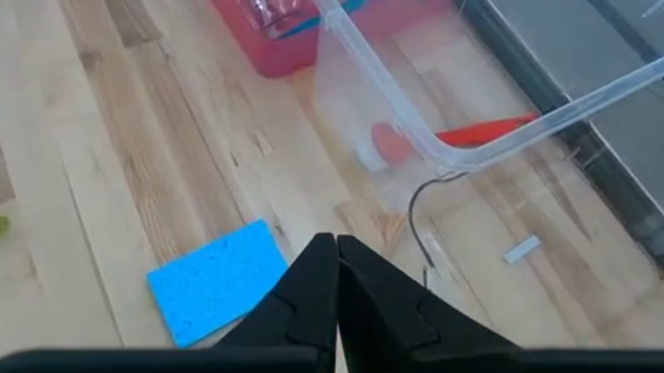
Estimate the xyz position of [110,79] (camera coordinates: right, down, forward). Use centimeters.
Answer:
(-21.2, -10.2, 42.3)

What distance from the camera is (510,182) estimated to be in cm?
46.6

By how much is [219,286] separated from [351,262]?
0.29 metres

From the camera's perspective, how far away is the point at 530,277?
43.1cm

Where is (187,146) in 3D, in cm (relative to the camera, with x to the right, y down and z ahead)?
(-13.1, -3.6, 41.0)

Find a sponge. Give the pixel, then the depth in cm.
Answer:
(234, 282), 36.5 cm

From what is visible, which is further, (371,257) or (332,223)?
(332,223)

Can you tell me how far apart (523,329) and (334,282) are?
386 millimetres

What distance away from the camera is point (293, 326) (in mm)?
64

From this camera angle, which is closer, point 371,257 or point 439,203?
point 371,257

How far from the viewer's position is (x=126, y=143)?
0.40 m

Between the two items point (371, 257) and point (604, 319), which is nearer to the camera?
point (371, 257)

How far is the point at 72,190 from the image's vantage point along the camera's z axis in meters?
0.38

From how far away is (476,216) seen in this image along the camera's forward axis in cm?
44.5

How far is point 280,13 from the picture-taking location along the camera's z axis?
1.451ft

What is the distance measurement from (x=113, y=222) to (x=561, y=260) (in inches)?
15.57

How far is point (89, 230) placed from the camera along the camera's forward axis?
1.201 ft

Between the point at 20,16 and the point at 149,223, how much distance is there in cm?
26.3
